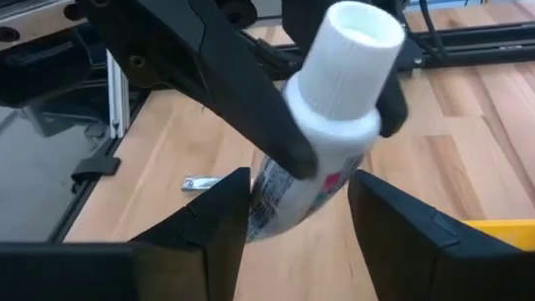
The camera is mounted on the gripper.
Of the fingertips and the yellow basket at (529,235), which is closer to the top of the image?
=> the fingertips
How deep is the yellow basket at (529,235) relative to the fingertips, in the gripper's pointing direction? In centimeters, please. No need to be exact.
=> 9 cm
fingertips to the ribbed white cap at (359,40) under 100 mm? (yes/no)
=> yes
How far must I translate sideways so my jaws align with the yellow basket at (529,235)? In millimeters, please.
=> right by 168 mm
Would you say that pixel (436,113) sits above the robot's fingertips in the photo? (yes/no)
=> yes
